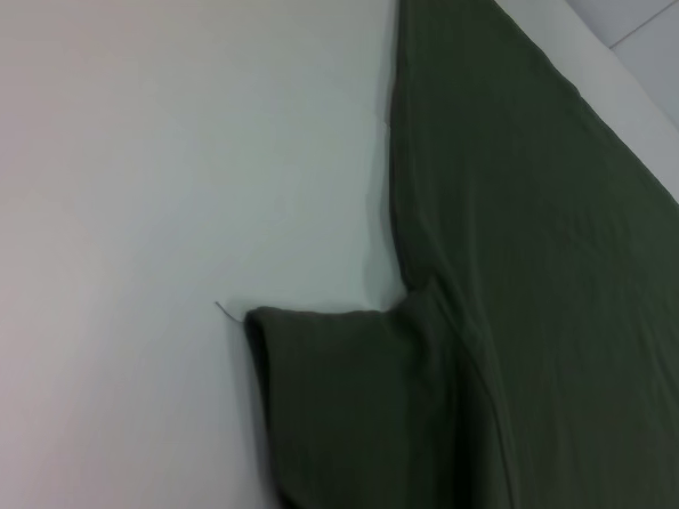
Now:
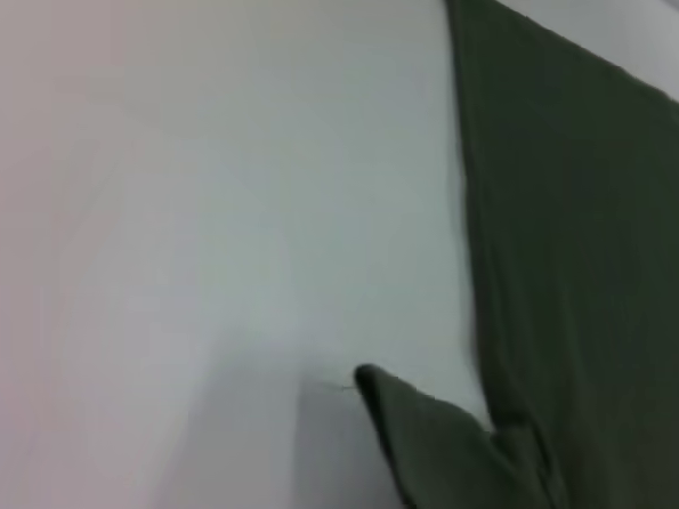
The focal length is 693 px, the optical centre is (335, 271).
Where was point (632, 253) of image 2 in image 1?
[531, 198]
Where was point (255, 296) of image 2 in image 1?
[168, 73]
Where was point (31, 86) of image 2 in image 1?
out of view
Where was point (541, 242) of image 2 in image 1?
[455, 154]
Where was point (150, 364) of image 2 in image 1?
[36, 82]
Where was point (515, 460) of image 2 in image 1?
[403, 316]
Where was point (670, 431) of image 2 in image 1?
[543, 346]
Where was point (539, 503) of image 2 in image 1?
[419, 360]
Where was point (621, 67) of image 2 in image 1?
[542, 53]
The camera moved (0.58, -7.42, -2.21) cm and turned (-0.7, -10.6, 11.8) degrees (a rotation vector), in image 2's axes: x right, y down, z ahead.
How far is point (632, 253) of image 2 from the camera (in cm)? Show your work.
In image 1: (531, 198)
Lens distortion: small
Corrected for the turn = (531, 198) rotated by (0.7, 10.6, -11.8) degrees = (656, 129)
Disparity in y = 129 - 253 = -124 px
Pixels from centre = 129 - 271 = -142 px
Depth = (focal length * move down - pixels from centre * move ahead) / disparity = (693 * (-7.42) - (-142) * (-2.21)) / (-124) = (-5142.06 - 313.82) / (-124) = -5455.88 / (-124) = 44.0 cm
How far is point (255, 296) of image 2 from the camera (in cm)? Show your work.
In image 1: (168, 73)
Lens distortion: small
Corrected for the turn = (168, 73) rotated by (0.7, 10.6, -11.8) degrees = (262, 95)
Disparity in y = 95 - 296 = -201 px
Pixels from centre = 95 - 271 = -176 px
Depth = (focal length * move down - pixels from centre * move ahead) / disparity = (693 * (-7.42) - (-176) * (-2.21)) / (-201) = (-5142.06 - 388.96) / (-201) = -5531.02 / (-201) = 27.5 cm
